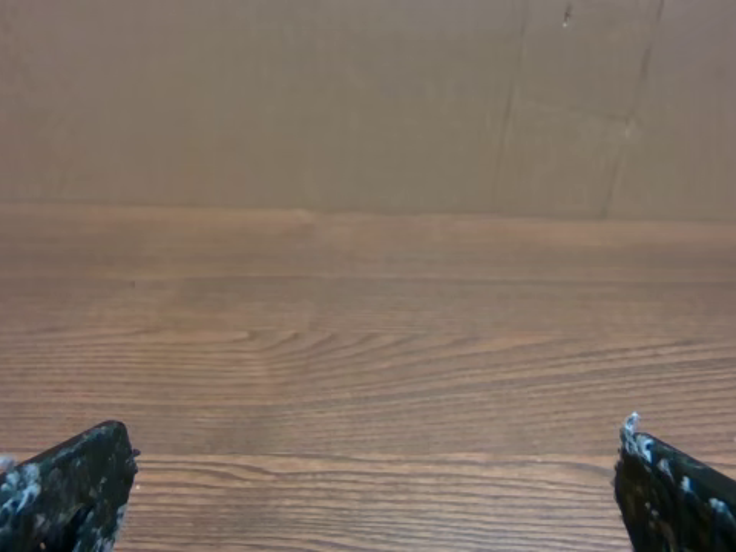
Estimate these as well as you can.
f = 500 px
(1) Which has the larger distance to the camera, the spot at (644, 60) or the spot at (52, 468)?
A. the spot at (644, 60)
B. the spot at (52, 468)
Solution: A
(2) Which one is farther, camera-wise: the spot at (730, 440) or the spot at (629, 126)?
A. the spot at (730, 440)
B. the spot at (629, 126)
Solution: B
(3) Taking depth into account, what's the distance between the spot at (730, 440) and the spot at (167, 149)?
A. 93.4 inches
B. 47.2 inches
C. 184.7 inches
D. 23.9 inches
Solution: D
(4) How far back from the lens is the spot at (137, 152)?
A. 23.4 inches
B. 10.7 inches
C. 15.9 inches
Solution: A
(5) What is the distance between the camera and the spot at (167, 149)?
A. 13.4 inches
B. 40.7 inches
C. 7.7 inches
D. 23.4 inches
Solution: D
